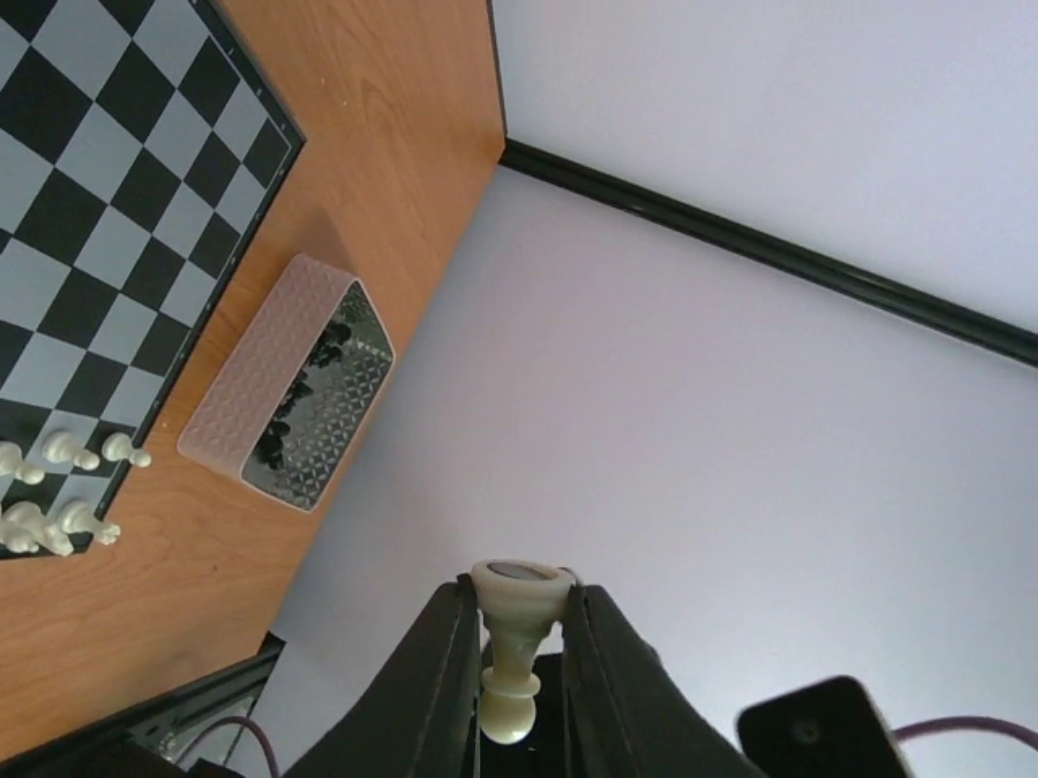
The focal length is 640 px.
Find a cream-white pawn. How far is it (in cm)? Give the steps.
Pixel: (77, 517)
Edges: (60, 512), (120, 530)
Apparent size = √((120 − 60)² + (530 − 512)²) = 63 px
Real size ≈ 3.1 cm
Distance from the camera = focal length × real size / apparent size = 640 × 3.1 / 63 = 31.5 cm
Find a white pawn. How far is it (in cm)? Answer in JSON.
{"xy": [62, 446], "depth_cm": 30.4}
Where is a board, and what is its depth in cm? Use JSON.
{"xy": [150, 145], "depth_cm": 29.2}
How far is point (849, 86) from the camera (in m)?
0.573
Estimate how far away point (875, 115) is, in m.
0.589
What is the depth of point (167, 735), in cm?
57.0
